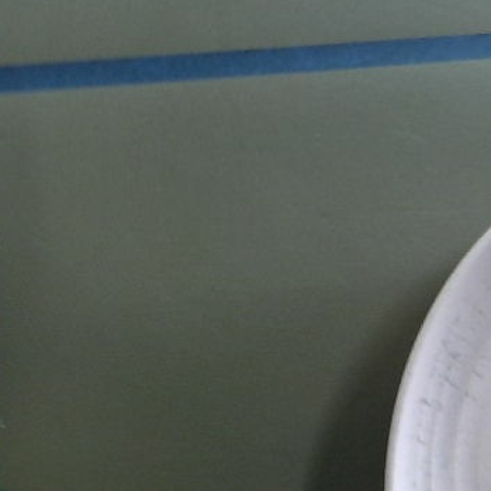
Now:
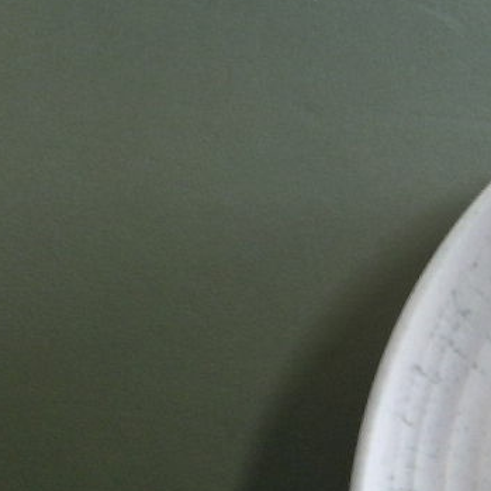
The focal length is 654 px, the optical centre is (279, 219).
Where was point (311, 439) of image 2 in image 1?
[352, 461]
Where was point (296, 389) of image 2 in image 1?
[336, 424]
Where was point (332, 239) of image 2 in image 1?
[350, 309]
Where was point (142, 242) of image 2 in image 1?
[212, 327]
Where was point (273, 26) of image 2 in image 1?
[289, 158]
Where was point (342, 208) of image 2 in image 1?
[355, 285]
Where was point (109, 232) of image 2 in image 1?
[187, 323]
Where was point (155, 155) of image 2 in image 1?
[214, 262]
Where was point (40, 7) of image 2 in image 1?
[121, 165]
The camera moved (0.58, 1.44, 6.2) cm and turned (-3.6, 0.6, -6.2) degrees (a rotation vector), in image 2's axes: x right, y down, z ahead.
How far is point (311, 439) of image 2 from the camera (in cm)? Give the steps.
Match in image 1: (352, 461)
Lens distortion: small
Corrected for the turn = (352, 461) rotated by (3.6, -0.6, 6.2) degrees = (320, 421)
Parallax in y = 421 − 439 = -18 px
Pixels from centre = 421 − 219 = 202 px
Depth = (focal length × move down − pixels from centre × move ahead) ÷ parallax = (654 × 1.44 − 202 × 6.2) ÷ (-18) = (941.76 − 1252.4) ÷ (-18) = -310.64 ÷ (-18) = 17.3 cm
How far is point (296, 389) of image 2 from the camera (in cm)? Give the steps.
Match in image 1: (336, 424)
Lens distortion: small
Corrected for the turn = (336, 424) rotated by (3.6, -0.6, 6.2) degrees = (308, 384)
Parallax in x = 308 − 296 = 12 px
Pixels from centre = 308 − 279 = 29 px
Depth = (focal length × move right − pixels from centre × move ahead) ÷ parallax = (654 × 0.58 − 29 × 6.2) ÷ 12 = (379.32 − 179.8) ÷ 12 = 199.52 ÷ 12 = 16.6 cm
